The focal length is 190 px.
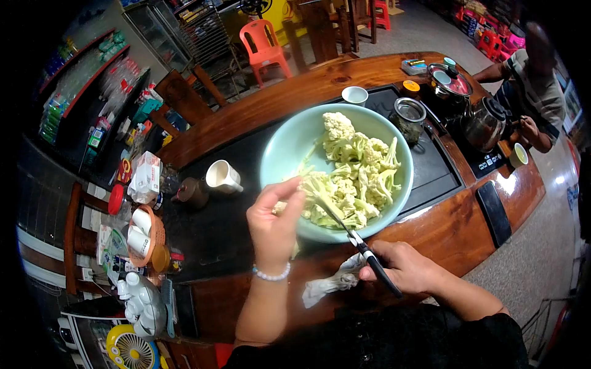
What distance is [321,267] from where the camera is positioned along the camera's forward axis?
39.9 cm

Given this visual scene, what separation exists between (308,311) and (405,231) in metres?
0.267

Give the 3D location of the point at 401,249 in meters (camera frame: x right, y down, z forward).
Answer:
(0.139, 0.079, 0.242)

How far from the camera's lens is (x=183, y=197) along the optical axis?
1.538 ft

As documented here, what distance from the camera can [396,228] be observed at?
36.9 centimetres

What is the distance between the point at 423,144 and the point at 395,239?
279 mm

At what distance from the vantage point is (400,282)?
213 millimetres

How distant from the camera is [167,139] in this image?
154.7 cm

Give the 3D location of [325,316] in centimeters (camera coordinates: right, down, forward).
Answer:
(4.2, 25.6, 34.2)

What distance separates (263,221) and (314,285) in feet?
0.642

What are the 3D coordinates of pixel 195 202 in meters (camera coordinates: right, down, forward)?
(-0.322, 0.021, 0.492)

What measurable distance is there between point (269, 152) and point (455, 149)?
1.636ft

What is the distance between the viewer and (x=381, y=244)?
271 mm

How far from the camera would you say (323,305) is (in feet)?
1.138

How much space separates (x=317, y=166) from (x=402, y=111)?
0.258 m

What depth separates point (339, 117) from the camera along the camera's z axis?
40.3 centimetres

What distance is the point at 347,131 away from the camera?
16.30 inches
